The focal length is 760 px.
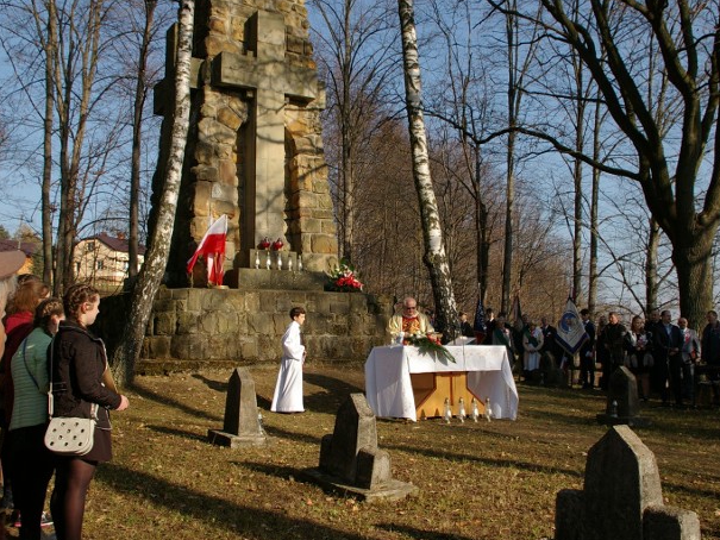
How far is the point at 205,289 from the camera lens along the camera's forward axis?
51.1 feet

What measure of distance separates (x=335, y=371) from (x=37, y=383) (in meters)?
11.0

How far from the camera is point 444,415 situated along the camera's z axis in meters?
12.4

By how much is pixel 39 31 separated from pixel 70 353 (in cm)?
2532

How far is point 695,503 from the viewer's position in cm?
735

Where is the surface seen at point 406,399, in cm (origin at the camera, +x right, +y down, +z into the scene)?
(71, 198, 1173)

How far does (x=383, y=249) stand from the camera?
44847mm

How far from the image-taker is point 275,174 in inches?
690

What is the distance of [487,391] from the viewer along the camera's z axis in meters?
12.9

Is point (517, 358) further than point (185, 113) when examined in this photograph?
Yes

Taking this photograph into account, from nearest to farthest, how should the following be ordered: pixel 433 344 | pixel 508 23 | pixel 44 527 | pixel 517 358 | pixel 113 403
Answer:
pixel 113 403 → pixel 44 527 → pixel 433 344 → pixel 517 358 → pixel 508 23

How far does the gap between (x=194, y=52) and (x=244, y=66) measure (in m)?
1.58

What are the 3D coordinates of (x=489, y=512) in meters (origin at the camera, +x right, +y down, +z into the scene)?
(1.16, 2.16, 6.85)

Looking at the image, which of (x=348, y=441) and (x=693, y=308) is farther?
(x=693, y=308)

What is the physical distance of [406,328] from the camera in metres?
12.5

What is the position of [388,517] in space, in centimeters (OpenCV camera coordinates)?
(25, 217, 672)

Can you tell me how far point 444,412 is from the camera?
487 inches

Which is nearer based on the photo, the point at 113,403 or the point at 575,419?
the point at 113,403

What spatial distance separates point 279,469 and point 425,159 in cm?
872

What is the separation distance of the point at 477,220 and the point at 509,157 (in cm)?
507

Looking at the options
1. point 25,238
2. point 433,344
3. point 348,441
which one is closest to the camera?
point 348,441

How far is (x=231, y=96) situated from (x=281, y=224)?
10.1ft

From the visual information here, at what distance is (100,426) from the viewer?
17.3ft
